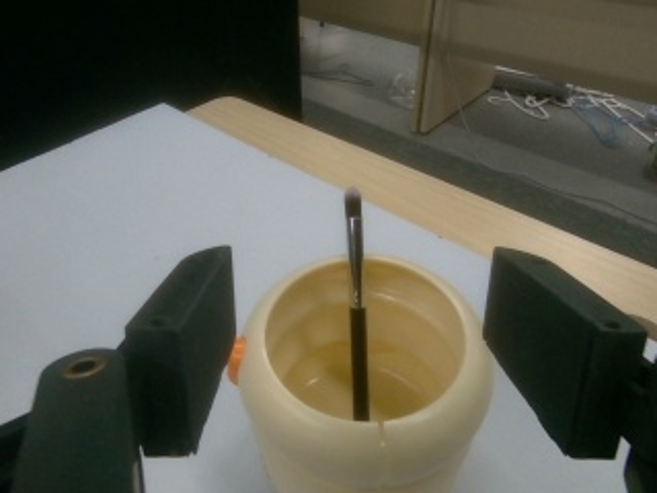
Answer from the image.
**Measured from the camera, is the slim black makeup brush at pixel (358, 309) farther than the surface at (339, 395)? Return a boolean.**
False

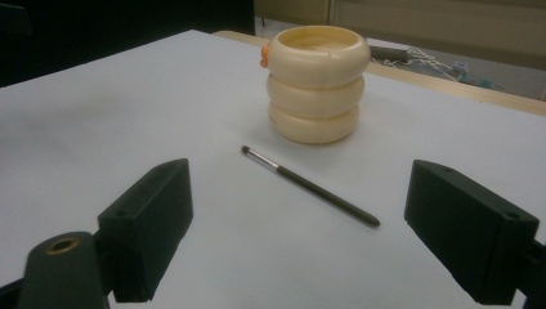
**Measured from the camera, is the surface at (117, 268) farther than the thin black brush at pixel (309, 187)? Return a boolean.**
False

